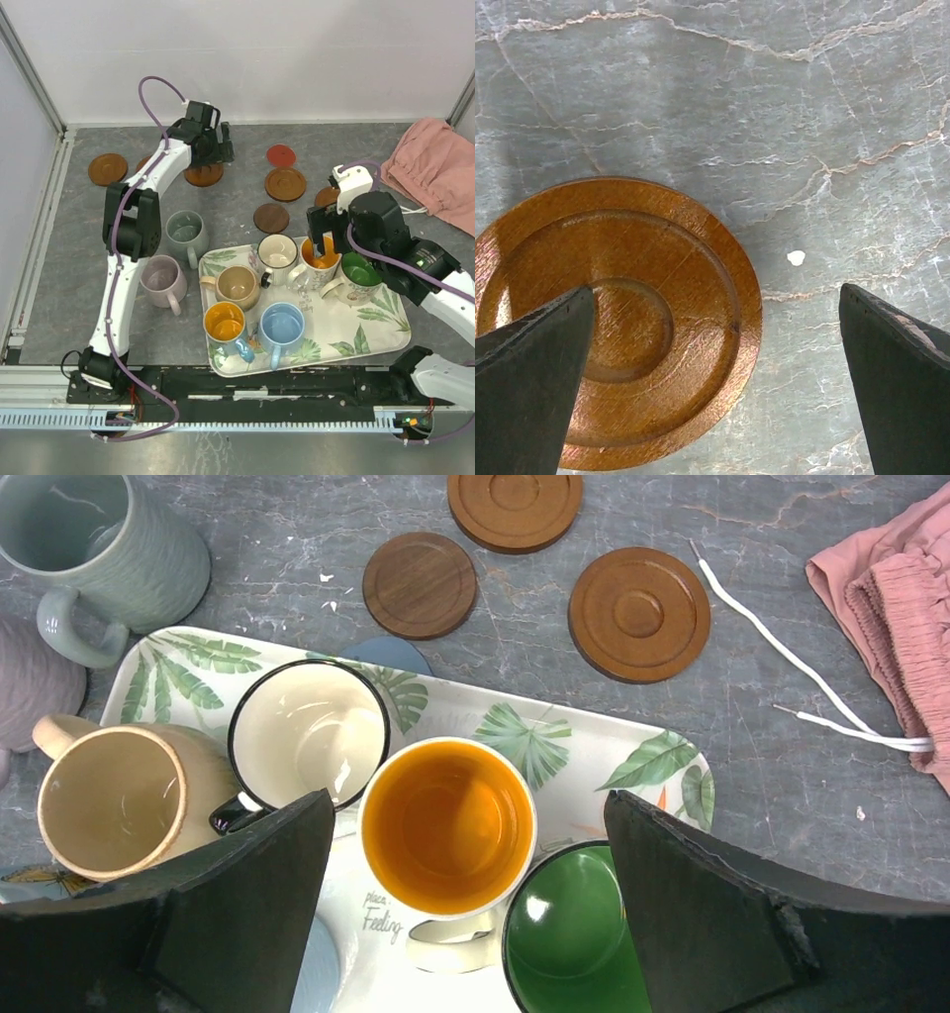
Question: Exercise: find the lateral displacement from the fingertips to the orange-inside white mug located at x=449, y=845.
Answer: Left 15 mm.

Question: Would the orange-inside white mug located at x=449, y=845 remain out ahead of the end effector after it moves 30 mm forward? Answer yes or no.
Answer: Yes.

